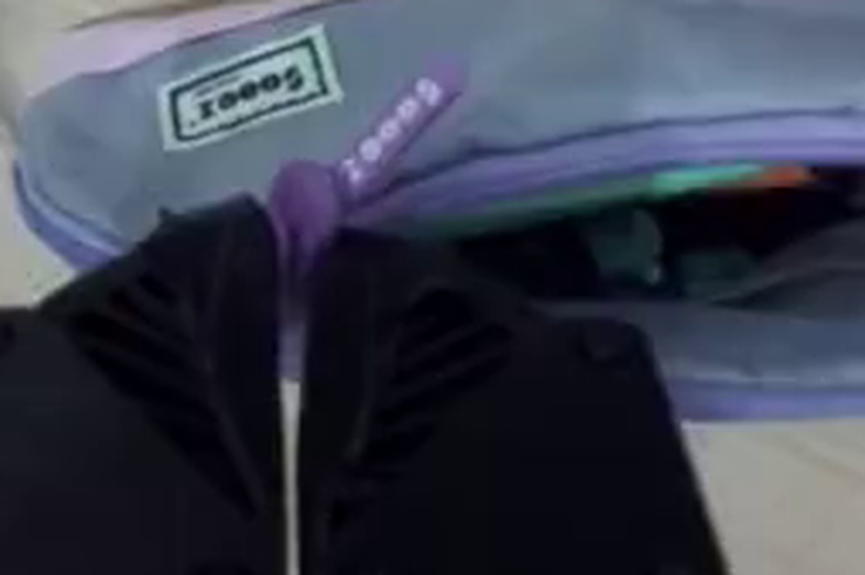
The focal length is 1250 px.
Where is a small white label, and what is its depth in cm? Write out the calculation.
Pixel: (277, 83)
Edges: (160, 117), (332, 63)
Size in pixels = √((332 - 160)² + (117 - 63)²) = 180 px
Real size ≈ 3.3 cm
Distance from the camera = focal length × real size / size in pixels = 1250 × 3.3 / 180 = 22.9 cm
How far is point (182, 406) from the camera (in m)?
0.154
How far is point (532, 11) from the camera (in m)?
0.223
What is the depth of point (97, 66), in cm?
31.2
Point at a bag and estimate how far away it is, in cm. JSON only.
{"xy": [716, 141], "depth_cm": 20.4}
